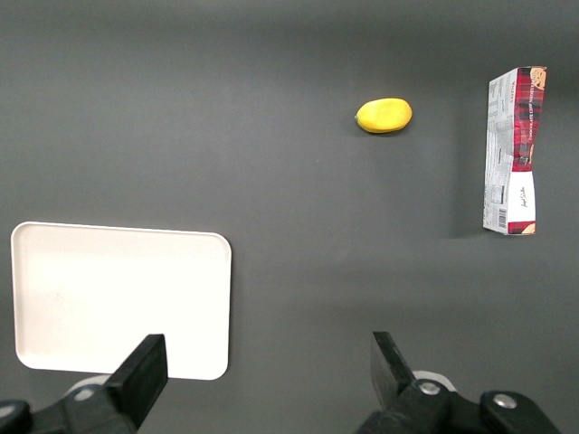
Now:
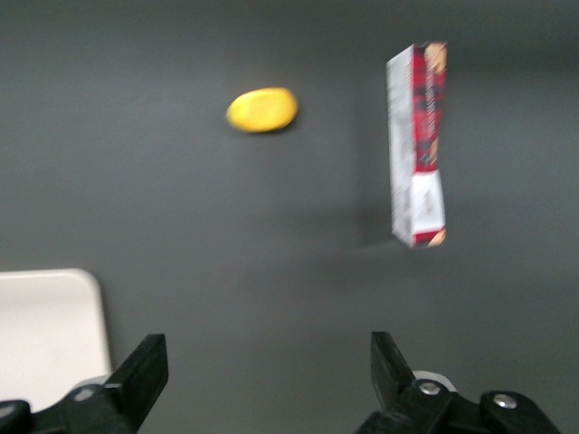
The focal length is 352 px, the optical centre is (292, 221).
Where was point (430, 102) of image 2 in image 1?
[531, 113]
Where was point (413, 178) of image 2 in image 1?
[511, 176]
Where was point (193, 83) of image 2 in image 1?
[329, 91]
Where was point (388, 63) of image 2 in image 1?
[491, 83]
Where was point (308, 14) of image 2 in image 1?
[426, 43]
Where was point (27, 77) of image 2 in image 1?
[207, 80]
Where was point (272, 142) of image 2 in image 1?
[387, 142]
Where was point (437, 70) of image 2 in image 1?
[538, 88]
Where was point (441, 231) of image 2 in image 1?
[533, 224]
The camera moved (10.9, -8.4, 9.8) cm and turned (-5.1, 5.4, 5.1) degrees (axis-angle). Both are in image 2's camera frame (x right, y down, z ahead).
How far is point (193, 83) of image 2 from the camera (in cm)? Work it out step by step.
Match in image 1: (329, 91)
Lens distortion: small
Without the rotation = (329, 91) rotated by (5.1, -5.4, -5.1) degrees = (283, 53)
Parallax in x = 283 - 193 = 90 px
Pixels from centre = 283 - 292 = -9 px
Depth = (focal length * move right - pixels from centre * move ahead) / parallax = (352 * 10.9 - (-9) * 9.8) / 90 = (3836.8 - (-88.2)) / 90 = 3925 / 90 = 43.6 cm
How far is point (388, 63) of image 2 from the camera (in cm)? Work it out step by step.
Match in image 1: (491, 83)
Lens distortion: small
Without the rotation = (491, 83) rotated by (5.1, -5.4, -5.1) degrees = (442, 37)
Parallax in x = 442 - 388 = 54 px
Pixels from centre = 442 - 292 = 150 px
Depth = (focal length * move right - pixels from centre * move ahead) / parallax = (352 * 10.9 - 150 * 9.8) / 54 = (3836.8 - 1470) / 54 = 2366.8 / 54 = 43.8 cm
